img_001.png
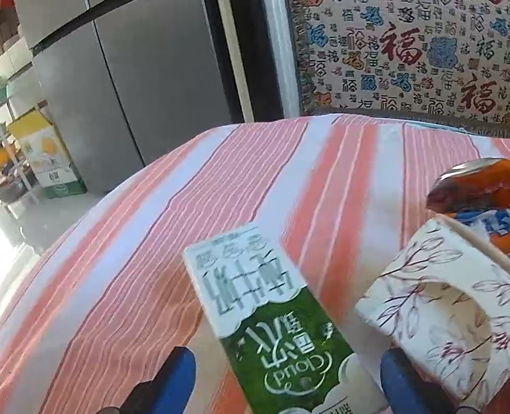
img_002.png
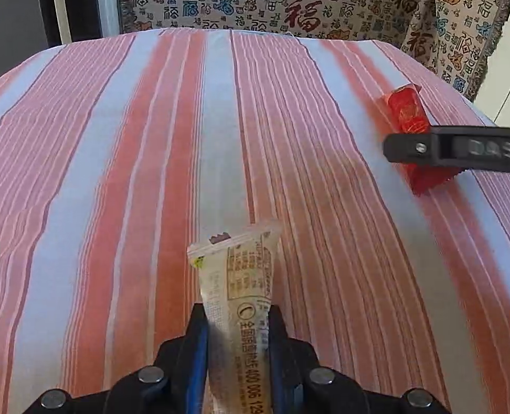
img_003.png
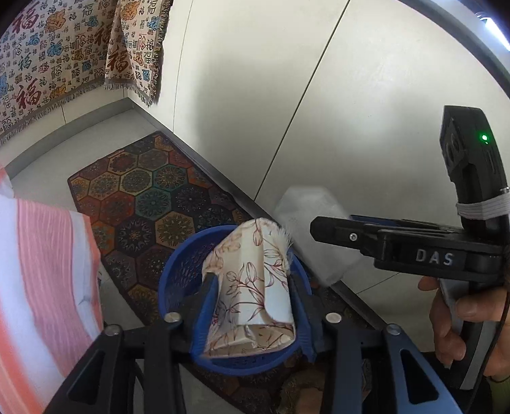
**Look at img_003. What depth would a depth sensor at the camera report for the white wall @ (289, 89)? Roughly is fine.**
15 inches

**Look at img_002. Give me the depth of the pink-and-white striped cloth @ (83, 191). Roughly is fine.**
6 inches

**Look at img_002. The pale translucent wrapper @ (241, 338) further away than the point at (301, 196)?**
no

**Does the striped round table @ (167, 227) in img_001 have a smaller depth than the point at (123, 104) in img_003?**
yes

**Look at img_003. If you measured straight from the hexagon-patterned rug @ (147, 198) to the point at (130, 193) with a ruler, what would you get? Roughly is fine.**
3 inches

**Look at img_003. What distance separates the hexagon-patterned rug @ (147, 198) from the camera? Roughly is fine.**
24 inches

